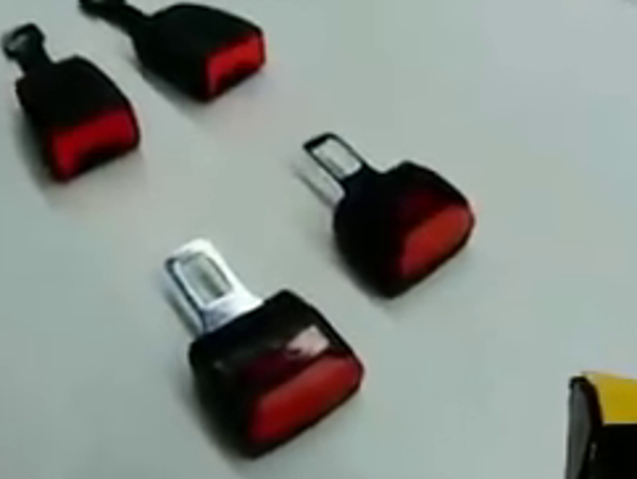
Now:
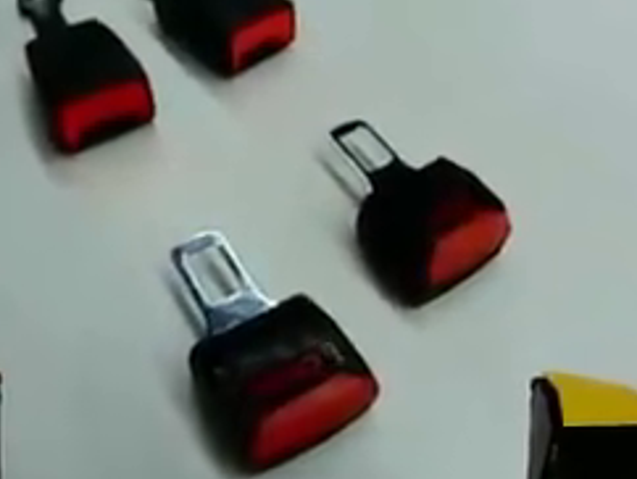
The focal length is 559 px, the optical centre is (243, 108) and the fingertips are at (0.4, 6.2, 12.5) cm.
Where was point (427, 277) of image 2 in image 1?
[399, 269]
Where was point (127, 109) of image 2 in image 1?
[115, 137]
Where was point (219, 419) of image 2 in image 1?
[219, 409]
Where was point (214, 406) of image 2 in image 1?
[214, 398]
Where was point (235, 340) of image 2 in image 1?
[228, 336]
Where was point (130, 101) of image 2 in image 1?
[116, 129]
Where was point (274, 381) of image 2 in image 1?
[266, 369]
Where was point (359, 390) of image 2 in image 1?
[345, 371]
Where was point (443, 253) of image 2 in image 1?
[413, 246]
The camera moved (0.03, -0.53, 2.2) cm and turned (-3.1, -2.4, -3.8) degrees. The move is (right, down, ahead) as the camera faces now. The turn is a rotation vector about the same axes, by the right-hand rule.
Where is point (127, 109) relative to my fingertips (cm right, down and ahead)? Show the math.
Same point in image 1: (115, 137)
Lens distortion: too large to triangulate
Depth: about 26.0 cm
Right of the camera = (x - centre x) * depth / focal length = (127 - 243) * 26.0 / 559 = -5.4 cm
Down from the camera = (y - centre y) * depth / focal length = (109 - 108) * 26.0 / 559 = 0.0 cm
Offset = (right, down, depth) - fingertips = (-5.4, 0.0, 26.0) - (0.4, 6.2, 12.5) = (-5.8, -6.2, 13.5) cm
Between the fingers? no
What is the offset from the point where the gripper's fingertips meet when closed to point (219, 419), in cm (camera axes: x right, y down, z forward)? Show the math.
Same point in image 1: (219, 409)
Lens distortion: large, but it has little effect on this depth
Without the rotation = (219, 409) rotated by (3.1, 2.4, 3.8) degrees = (224, 369)
Parallax in y = 369 - 419 = -50 px
Pixels from centre = 369 - 108 = 261 px
Depth = (focal length * move down - pixels from centre * move ahead) / parallax = (559 * (-0.53) - 261 * 2.2) / (-50) = (-296.27 - 574.2) / (-50) = -870.47 / (-50) = 17.4 cm
Right of the camera: about -0.8 cm
Down from the camera: about 10.9 cm
Offset = (right, down, depth) - fingertips = (-0.8, 10.9, 17.4) - (0.4, 6.2, 12.5) = (-1.2, 4.7, 4.9) cm
Between the fingers? no
